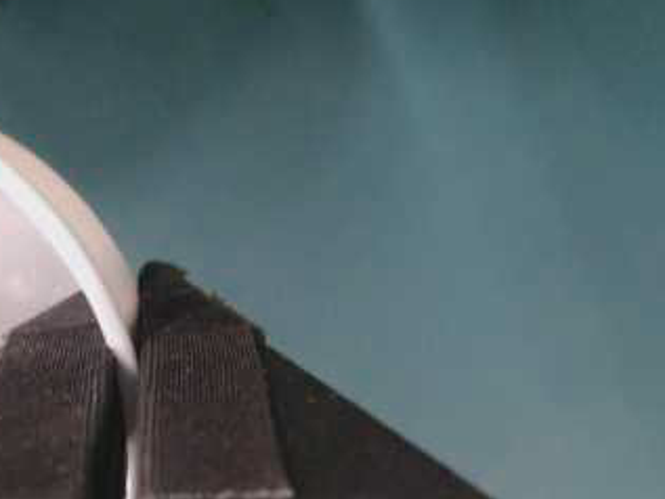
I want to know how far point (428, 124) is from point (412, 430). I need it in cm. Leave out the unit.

5.7

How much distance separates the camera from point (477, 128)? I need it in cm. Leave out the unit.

24.7

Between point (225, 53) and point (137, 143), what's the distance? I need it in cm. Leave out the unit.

2.3

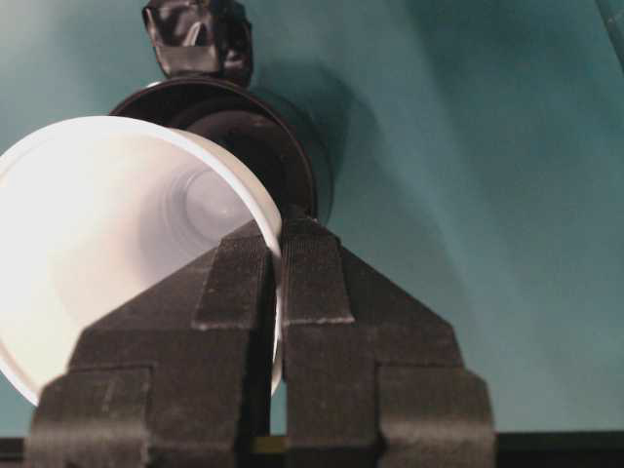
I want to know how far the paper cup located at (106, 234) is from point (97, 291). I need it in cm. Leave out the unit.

1.6

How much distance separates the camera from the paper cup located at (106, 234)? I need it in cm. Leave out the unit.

17.4

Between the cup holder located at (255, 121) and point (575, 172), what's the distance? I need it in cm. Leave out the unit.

11.8

